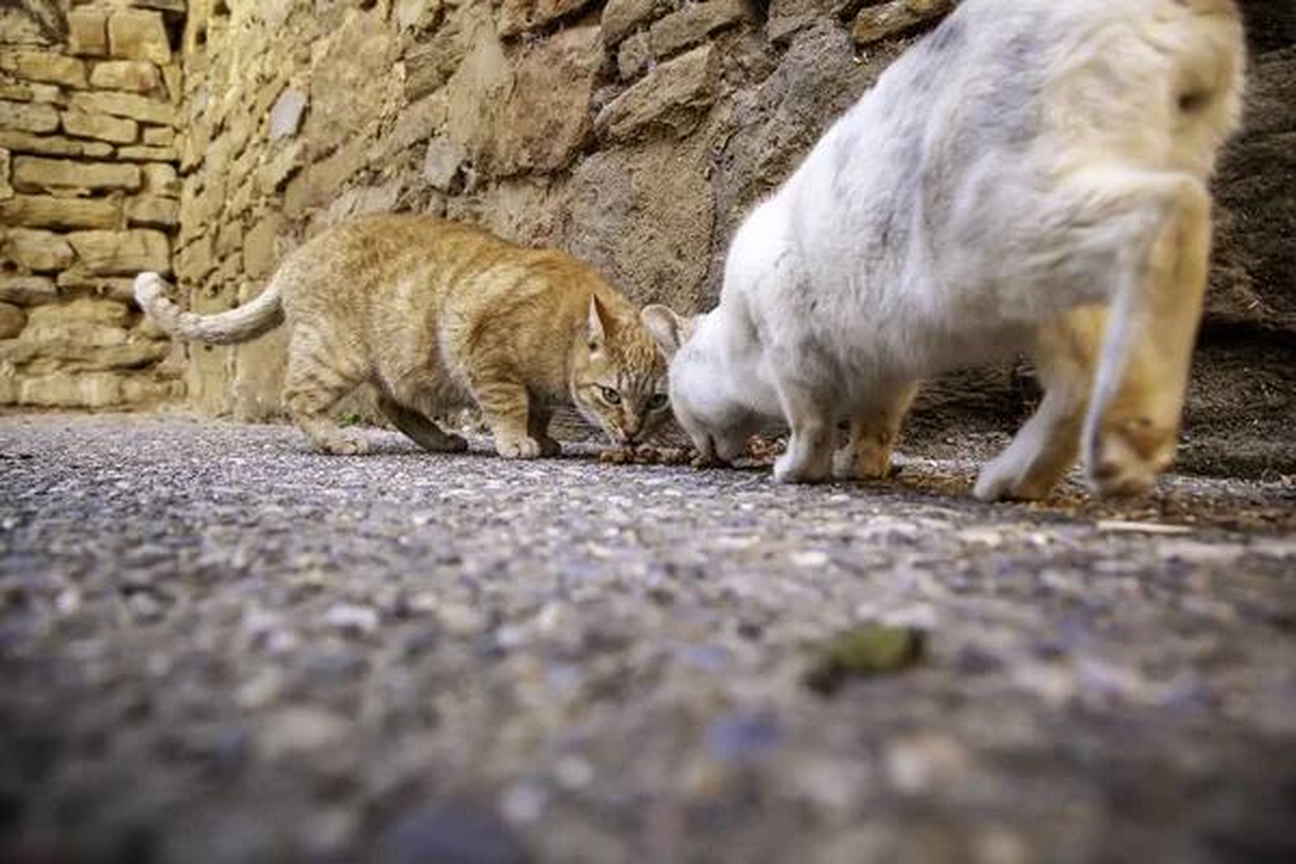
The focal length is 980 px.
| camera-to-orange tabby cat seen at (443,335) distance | 82.0 cm |
